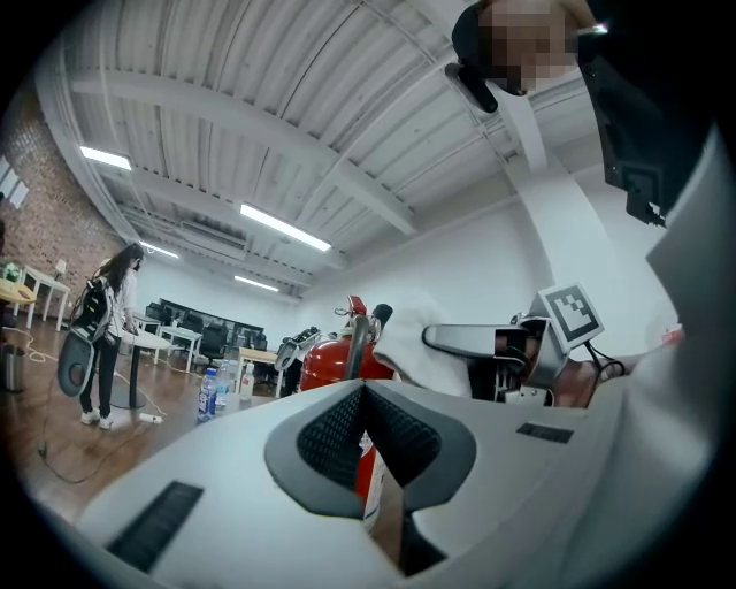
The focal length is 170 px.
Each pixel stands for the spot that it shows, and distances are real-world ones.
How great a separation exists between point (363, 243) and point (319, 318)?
218.9cm

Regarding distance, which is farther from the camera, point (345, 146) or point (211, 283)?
point (211, 283)

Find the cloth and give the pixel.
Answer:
(406, 342)

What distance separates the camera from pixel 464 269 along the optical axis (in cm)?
184.5

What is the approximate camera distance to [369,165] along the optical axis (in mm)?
1722

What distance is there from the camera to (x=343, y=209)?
2436mm

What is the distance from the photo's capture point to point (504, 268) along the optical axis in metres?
1.50

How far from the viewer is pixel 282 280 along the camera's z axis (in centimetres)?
503.3

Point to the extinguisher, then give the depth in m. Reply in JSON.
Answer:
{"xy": [327, 360], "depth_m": 0.186}

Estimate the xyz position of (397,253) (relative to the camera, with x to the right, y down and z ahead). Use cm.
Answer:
(46.5, -63.3, 270.2)

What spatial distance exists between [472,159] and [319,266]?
396.2 centimetres

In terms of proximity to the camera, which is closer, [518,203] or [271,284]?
[518,203]

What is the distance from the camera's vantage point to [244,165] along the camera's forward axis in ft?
5.34

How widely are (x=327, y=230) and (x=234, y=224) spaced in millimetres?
1616

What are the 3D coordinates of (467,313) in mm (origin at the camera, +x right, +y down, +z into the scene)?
(1073, 219, 1720)

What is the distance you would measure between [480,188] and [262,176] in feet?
9.09

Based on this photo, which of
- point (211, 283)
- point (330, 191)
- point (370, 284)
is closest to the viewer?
point (330, 191)

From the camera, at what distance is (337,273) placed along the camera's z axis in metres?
3.98

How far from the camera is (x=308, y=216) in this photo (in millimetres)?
2632
